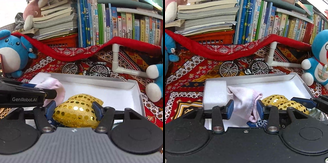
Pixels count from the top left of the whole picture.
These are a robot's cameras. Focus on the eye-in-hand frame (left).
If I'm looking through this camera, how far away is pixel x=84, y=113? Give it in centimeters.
11.9 cm

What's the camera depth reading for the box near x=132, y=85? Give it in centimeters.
23.9 cm

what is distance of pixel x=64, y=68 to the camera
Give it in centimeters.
36.0 cm

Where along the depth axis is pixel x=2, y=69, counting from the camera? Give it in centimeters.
27.3 cm

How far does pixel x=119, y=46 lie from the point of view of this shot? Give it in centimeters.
27.6 cm

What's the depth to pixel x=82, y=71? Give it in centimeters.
33.1 cm

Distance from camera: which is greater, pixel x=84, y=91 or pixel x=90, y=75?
pixel x=90, y=75

